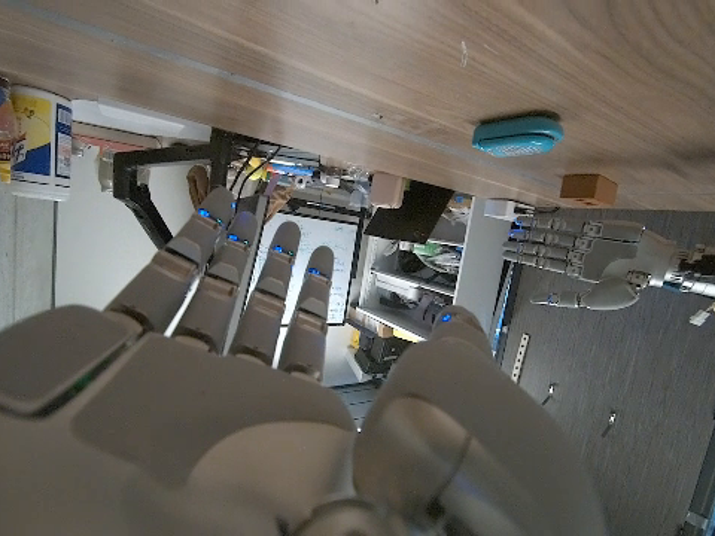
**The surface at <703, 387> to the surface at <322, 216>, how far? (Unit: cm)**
215.2 centimeters.

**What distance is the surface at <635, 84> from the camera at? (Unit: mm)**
314 millimeters.

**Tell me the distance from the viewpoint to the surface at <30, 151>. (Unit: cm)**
60.7 centimeters.

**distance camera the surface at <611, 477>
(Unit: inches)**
77.8 inches.

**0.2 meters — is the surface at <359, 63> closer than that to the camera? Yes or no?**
No.

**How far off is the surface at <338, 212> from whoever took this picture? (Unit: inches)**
100.6 inches.

